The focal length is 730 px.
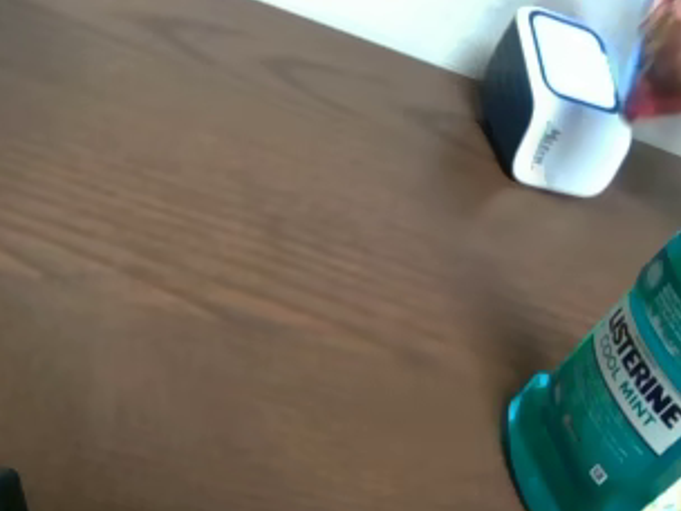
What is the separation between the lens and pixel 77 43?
43.9 centimetres

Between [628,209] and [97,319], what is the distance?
1.385ft

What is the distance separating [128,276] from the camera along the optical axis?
0.32 metres

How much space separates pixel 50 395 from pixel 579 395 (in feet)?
0.66

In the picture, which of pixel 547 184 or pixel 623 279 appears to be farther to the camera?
pixel 547 184

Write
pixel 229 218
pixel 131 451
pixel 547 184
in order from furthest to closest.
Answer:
pixel 547 184
pixel 229 218
pixel 131 451

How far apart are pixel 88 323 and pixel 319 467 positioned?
108mm

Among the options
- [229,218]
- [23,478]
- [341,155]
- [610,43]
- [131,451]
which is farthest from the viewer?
[610,43]

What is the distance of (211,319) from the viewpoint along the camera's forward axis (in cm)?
32.0

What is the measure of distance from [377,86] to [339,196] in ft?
0.51

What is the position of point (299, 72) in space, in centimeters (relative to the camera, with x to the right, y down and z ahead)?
(-2.9, -12.9, 51.7)

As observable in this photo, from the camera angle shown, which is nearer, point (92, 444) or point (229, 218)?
point (92, 444)

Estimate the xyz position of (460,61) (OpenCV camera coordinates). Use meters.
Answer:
(0.104, -0.167, 0.622)

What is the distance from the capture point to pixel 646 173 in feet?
2.05

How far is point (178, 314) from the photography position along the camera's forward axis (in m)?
0.32

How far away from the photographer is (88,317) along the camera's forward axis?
0.977 feet

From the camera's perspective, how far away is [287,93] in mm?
490

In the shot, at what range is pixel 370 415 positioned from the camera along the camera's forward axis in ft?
1.03

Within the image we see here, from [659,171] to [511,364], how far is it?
358 mm

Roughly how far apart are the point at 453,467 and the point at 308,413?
6.7cm

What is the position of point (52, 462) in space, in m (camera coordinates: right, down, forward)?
(-0.097, 0.070, 0.249)

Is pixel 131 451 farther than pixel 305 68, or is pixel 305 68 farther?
pixel 305 68

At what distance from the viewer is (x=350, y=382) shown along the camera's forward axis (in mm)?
324
